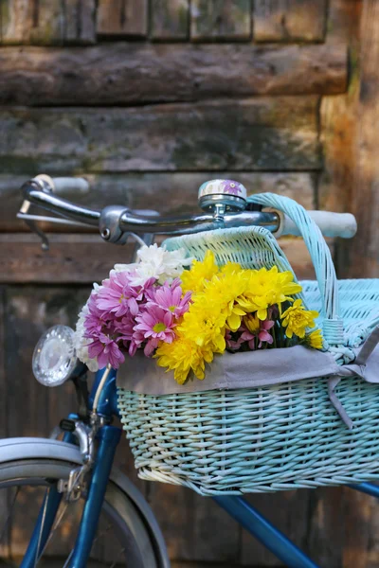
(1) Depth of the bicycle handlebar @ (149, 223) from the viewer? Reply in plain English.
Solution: The distance from the camera to the bicycle handlebar @ (149, 223) is 112.1 cm.
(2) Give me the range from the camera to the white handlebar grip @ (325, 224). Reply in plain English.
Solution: The white handlebar grip @ (325, 224) has a depth from the camera of 117.8 cm.
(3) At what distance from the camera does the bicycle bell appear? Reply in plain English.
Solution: The bicycle bell appears at a camera distance of 108.2 cm.
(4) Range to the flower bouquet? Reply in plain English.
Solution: Seen from the camera, the flower bouquet lies at a depth of 96.8 cm.
